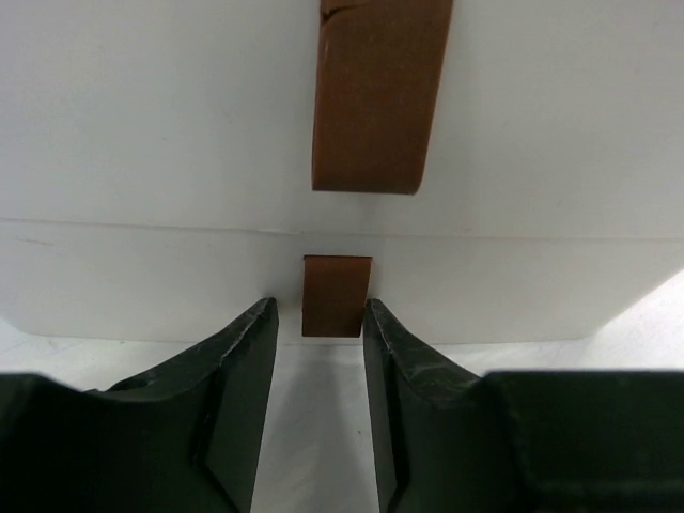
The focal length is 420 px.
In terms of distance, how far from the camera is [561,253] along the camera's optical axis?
0.131m

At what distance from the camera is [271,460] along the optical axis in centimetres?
14.7

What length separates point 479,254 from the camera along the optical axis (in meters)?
0.130

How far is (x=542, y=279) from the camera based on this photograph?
14.2 centimetres

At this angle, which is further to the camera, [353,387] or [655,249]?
[353,387]

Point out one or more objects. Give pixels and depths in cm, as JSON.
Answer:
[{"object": "drawer fronts", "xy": [129, 140], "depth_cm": 9.2}]

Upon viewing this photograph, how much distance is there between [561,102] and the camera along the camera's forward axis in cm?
9.0

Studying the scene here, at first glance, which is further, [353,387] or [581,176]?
[353,387]

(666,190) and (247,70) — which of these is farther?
(666,190)

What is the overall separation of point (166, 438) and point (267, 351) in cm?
7.4

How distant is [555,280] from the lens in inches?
5.62

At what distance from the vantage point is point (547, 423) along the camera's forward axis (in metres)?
0.032

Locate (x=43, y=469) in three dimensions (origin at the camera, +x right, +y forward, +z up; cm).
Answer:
(-2.7, 3.9, -1.9)

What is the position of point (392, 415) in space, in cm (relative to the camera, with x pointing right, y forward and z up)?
(1.0, 6.9, -2.6)

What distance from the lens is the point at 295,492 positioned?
0.141m

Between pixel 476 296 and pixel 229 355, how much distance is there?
9.4 cm

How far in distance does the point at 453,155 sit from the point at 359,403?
0.102 meters

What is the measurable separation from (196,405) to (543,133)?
93 mm
